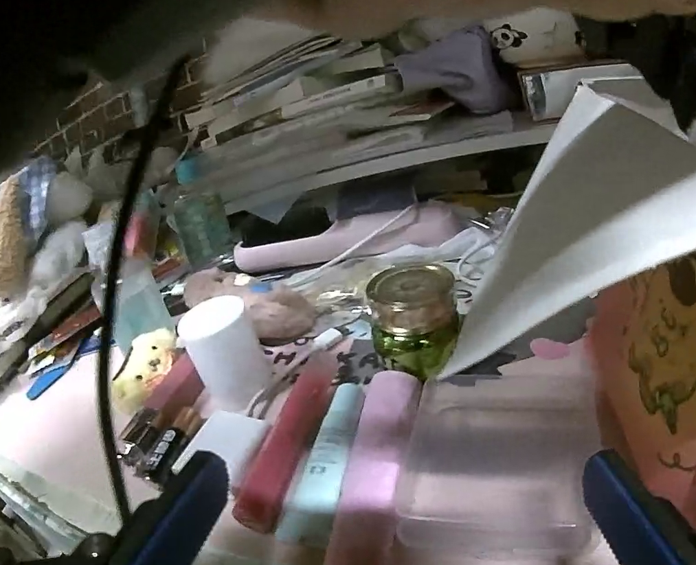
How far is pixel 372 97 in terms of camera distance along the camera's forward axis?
0.376 metres

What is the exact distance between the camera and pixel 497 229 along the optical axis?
0.319 m

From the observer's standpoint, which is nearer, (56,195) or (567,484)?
(567,484)

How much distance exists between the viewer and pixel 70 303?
1.299ft

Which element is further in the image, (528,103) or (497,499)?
(528,103)

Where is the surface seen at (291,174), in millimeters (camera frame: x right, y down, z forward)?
(-53, -100, 378)

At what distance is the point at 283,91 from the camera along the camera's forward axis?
409 mm

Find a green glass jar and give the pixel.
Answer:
(412,312)

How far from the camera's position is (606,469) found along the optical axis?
82 millimetres

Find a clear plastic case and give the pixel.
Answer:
(491,470)

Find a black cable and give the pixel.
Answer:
(106, 349)

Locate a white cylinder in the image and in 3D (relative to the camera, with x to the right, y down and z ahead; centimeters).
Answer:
[223, 347], at (-6.3, 3.1, 20.4)

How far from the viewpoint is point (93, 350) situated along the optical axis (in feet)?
1.058

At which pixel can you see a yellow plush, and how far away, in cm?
[148,367], 23.7 cm

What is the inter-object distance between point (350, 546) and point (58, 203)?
1.414ft

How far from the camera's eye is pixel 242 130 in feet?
1.495

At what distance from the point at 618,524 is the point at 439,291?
0.133m

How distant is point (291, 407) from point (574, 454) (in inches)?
5.14

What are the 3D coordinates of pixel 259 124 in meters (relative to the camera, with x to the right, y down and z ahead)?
(-0.102, -0.176, 0.441)

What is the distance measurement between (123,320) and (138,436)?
0.100 meters

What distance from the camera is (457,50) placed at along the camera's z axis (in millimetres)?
351

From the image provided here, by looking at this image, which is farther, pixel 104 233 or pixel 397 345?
pixel 104 233
